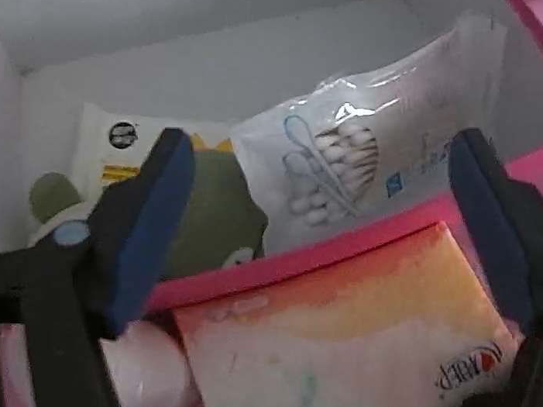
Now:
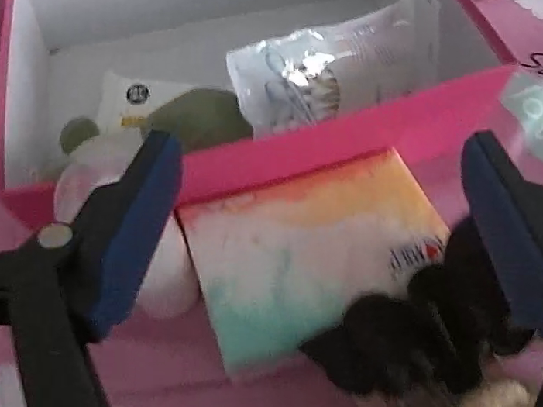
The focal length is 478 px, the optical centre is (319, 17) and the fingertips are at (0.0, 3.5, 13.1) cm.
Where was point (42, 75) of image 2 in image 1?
[7, 107]
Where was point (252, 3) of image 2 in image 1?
[262, 10]
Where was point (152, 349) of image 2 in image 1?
out of view
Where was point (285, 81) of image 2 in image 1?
[309, 150]
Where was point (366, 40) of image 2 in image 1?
[414, 81]
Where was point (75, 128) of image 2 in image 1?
[46, 188]
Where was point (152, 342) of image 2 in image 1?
out of view
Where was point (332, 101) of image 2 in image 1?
[368, 164]
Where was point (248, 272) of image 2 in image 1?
[264, 402]
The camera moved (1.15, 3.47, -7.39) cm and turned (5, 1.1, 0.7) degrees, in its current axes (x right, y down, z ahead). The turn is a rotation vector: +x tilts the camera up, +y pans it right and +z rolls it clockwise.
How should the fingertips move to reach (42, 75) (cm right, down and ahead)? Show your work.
Same point in image 1: (7, 107)
Lens distortion: too large to triangulate
Depth by eye ≈ 29.9 cm
Right of the camera ≈ -19.9 cm
Down from the camera ≈ 4.1 cm
Offset = (right, down, depth) − fingertips = (-19.9, 4.1, 29.9) − (0.0, 3.5, 13.1) = (-19.9, 0.6, 16.8) cm
Between the fingers? no
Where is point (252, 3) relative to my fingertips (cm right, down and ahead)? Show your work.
Same point in image 1: (262, 10)
Lens distortion: small
Without the rotation = (262, 10) rotated by (-5, -1.1, -0.7) degrees = (253, 53)
Parallax in y = 53 − 3 = 50 px
Pixels from centre = 53 − 17 = 36 px
Depth = (focal length × move down − pixels from centre × move ahead) ÷ parallax = (478 × 3.47 − 36 × (-7.39)) ÷ 50 = (1658.66 − (-266.04)) ÷ 50 = 1924.7 ÷ 50 = 38.5 cm
Right of the camera = (x − centre x) × depth ÷ focal length = (252 − 319) × 38.5 ÷ 478 = -5.4 cm
Down from the camera = (y − centre y) × depth ÷ focal length = (3 − 17) × 38.5 ÷ 478 = -1.1 cm
Offset = (right, down, depth) − fingertips = (-5.4, -1.1, 38.5) − (0.0, 3.5, 13.1) = (-5.4, -4.6, 25.4) cm
Between the fingers? no
